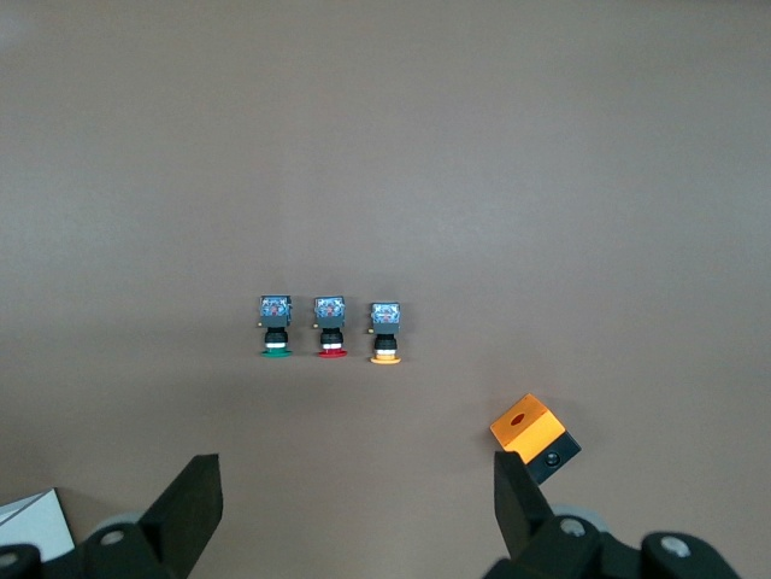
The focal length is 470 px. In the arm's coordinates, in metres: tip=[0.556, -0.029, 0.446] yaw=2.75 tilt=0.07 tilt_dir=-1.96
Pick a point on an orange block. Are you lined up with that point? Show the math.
Orange block: pixel (528, 427)
Where the gripper would land: (376, 322)
Gap right in the image: about 0.179 m
Gap up in the image: about -0.125 m
Image right, in the arm's axes = (cos(yaw), sin(yaw)) = (cos(2.75), sin(2.75)) = (-0.924, 0.382)
Image up, in the arm's axes = (-sin(yaw), cos(yaw)) = (-0.382, -0.924)
Move = gap right * image right + gap up * image up = 0.179 * (-0.924, 0.382) + (-0.125) * (-0.382, -0.924) = (-0.118, 0.184) m
Goal = tip + move = (0.556, -0.029) + (-0.118, 0.184) = (0.438, 0.155) m
Distance to move = sqrt((-0.118)^2 + 0.184^2) = 0.219 m
Lined up (within 0.02 m)? 0.219 >= 0.02, so no
